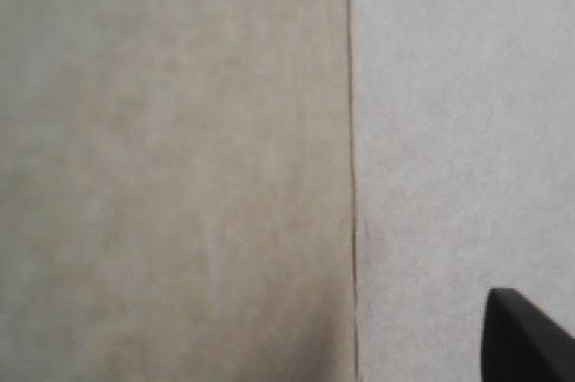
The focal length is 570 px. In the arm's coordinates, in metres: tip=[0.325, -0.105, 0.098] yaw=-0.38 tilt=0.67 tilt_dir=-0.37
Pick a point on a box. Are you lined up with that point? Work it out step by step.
Box: pixel (217, 166)
Going straight down, the gripper lands at: (282, 279)
Offset right in the image ≈ -0.013 m
Offset up in the image ≈ 0.033 m
Image right, in the arm's axes = (cos(yaw), sin(yaw)) = (cos(-0.38), sin(-0.38)) = (0.929, -0.371)
Image up, in the arm's axes = (-sin(yaw), cos(yaw)) = (0.371, 0.929)
Move = offset right × image right + offset up × image up = -0.013 × (0.929, -0.371) + 0.033 × (0.371, 0.929) = (0.000, 0.035) m
Goal = tip + move = (0.325, -0.105) + (0.000, 0.035) = (0.325, -0.070) m
Length of the move = √(0.000² + 0.035²) = 0.035 m
Lined up (within 0.02 m)? 0.035 ≥ 0.02, so no
